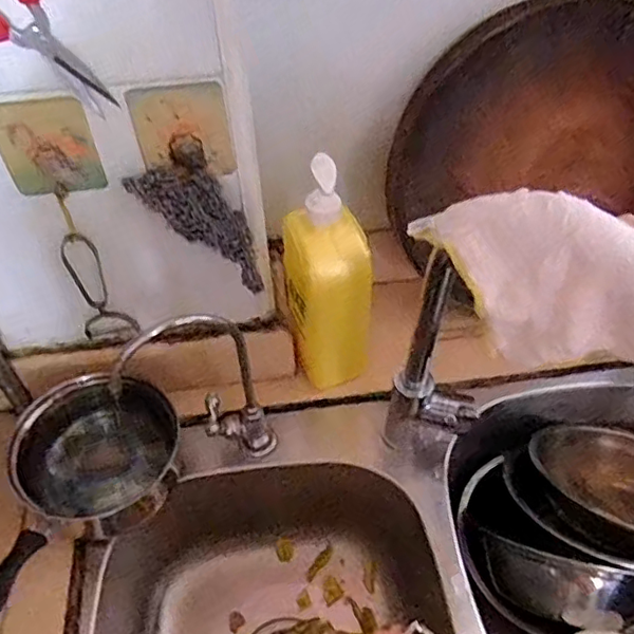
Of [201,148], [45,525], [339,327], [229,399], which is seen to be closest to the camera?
[201,148]

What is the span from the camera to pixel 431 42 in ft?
2.01

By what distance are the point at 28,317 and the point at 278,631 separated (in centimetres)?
46.3

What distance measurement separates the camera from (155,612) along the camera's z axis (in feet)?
2.24

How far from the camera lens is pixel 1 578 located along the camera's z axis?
0.50 meters

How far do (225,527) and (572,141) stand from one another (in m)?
0.61

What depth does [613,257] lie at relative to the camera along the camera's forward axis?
377mm

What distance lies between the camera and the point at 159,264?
23.42 inches

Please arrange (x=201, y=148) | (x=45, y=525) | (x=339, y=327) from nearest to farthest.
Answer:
(x=201, y=148) → (x=45, y=525) → (x=339, y=327)

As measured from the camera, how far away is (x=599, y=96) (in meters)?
0.63

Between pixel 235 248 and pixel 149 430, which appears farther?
pixel 149 430

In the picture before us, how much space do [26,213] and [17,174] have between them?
0.127ft

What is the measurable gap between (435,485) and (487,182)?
13.35 inches

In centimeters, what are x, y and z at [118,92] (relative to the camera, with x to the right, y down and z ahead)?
(-15.3, -17.4, 46.1)

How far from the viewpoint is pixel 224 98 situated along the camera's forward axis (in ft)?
1.56

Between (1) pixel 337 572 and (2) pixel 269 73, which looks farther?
(1) pixel 337 572

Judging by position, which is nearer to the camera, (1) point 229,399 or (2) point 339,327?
(2) point 339,327

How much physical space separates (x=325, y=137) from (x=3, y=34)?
35.5cm

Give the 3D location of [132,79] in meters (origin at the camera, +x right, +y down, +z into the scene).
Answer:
(-0.141, -0.182, 0.457)

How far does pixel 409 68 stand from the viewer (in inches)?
24.74

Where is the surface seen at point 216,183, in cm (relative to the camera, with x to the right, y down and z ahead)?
(-8.8, -11.7, 52.2)

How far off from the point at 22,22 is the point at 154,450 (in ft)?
1.36

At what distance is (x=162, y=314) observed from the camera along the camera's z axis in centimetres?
63.6
